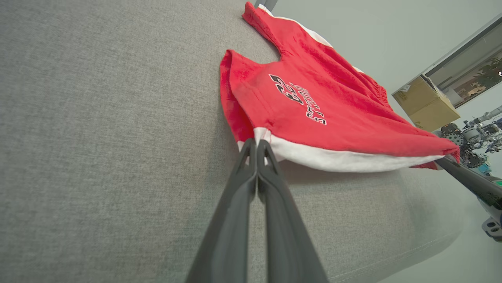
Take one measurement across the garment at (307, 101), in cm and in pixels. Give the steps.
True size ≈ 25.4 cm
Opposite edges: (221, 61), (432, 160)
Size in the image = √((432 − 221)² + (160 − 61)²) = 233 px
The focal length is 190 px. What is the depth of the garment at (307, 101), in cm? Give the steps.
Distance from the camera = focal length × true size / size in the image = 190 × 25.4 / 233 = 20.7 cm
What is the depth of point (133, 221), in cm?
9.9
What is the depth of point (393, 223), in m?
0.22
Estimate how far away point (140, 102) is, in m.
0.13
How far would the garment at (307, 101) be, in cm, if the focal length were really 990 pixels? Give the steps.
Distance from the camera = focal length × true size / size in the image = 990 × 25.4 / 233 = 107.9 cm
